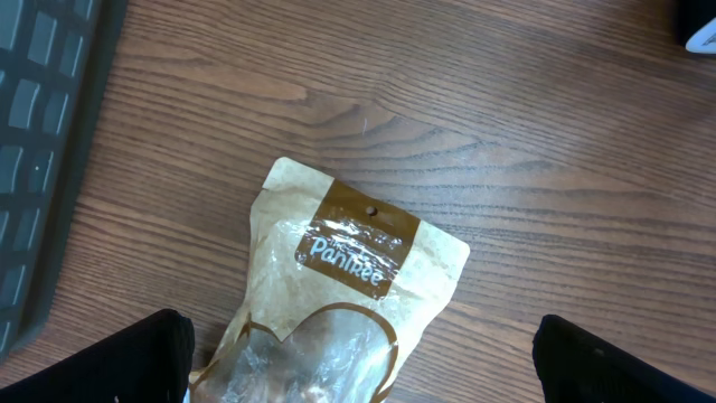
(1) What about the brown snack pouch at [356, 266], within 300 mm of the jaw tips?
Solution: Yes.
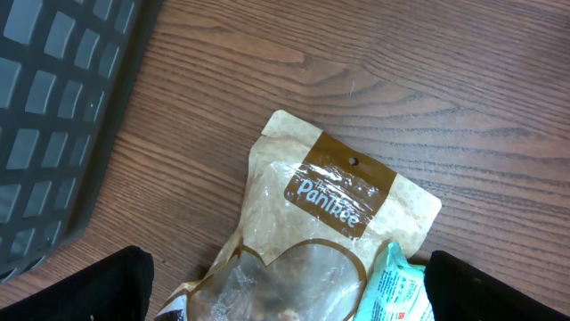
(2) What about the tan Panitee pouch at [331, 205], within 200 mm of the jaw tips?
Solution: Yes.
